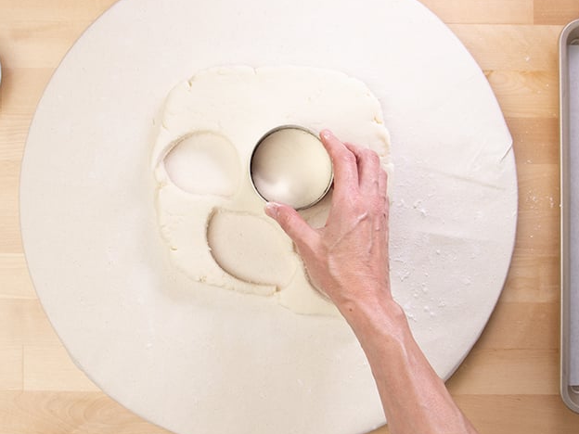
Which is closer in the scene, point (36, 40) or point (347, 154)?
point (347, 154)

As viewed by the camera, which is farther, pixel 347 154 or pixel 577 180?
pixel 577 180

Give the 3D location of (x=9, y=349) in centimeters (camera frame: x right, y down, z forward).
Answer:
(-46, 22, 100)

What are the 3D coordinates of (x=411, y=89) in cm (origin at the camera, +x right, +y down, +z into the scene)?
(19, -20, 95)

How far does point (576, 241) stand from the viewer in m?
1.01

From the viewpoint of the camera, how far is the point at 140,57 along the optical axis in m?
0.95

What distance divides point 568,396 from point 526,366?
74 millimetres

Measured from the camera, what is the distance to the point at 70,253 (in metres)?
0.95

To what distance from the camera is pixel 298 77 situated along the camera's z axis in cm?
92

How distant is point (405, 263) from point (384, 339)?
20 centimetres

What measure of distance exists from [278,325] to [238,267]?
4.3 inches

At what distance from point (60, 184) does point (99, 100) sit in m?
0.15

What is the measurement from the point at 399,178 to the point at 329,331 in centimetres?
26

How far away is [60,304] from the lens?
95 cm

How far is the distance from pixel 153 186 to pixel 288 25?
1.08 feet

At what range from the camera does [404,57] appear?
0.95 m

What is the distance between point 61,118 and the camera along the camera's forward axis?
0.95 m

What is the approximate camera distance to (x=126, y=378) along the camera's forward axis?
0.95m

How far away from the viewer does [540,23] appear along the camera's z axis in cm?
101

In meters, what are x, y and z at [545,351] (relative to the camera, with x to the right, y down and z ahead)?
(0.42, 0.22, 1.00)
